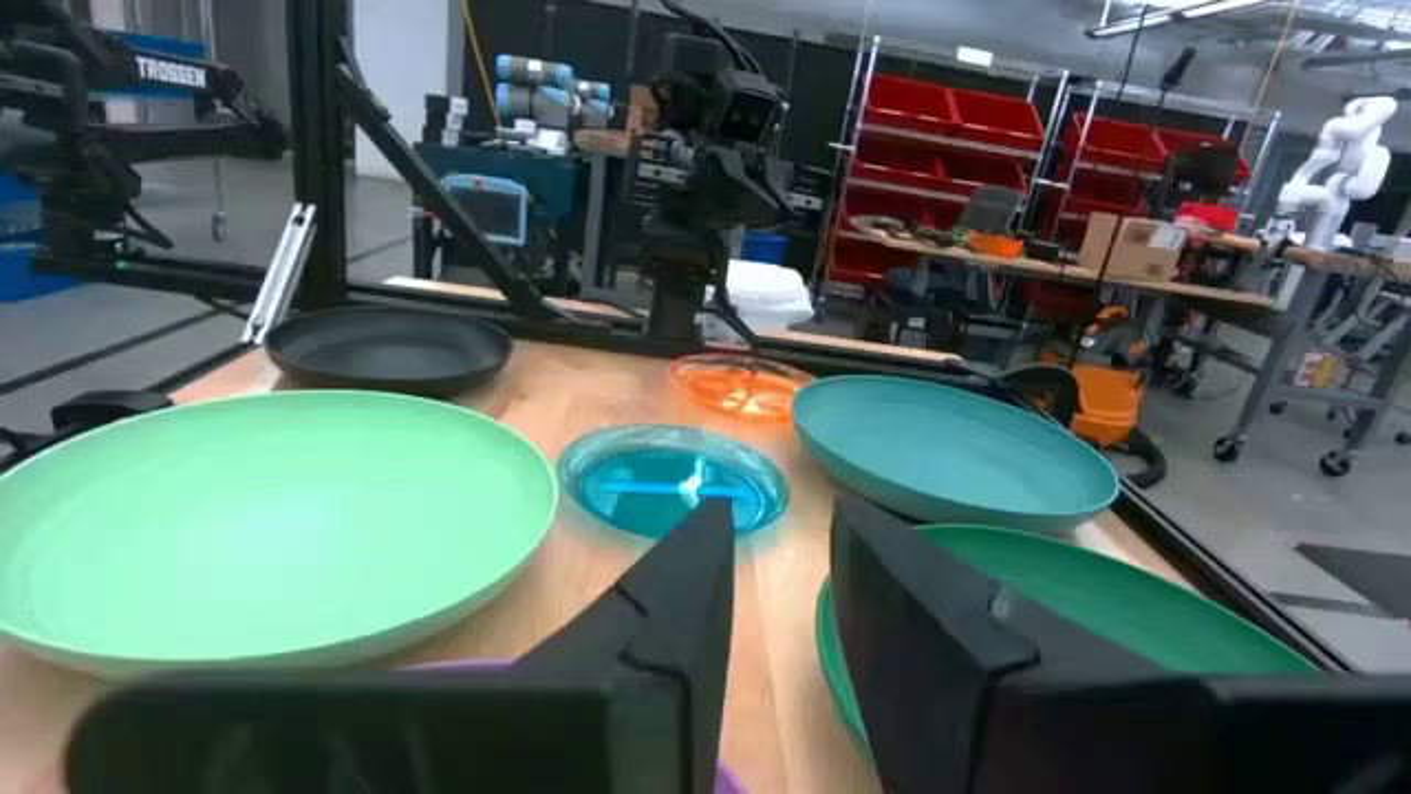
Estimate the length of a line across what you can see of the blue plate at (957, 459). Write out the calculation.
True size ≈ 22.9 cm
Opposite edges: (795, 418), (1113, 498)
Size in pixels = √((1113 - 795)² + (498 - 418)²) = 328 px
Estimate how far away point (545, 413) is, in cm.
56.6
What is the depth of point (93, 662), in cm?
24.5
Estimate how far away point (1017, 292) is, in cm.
301.5
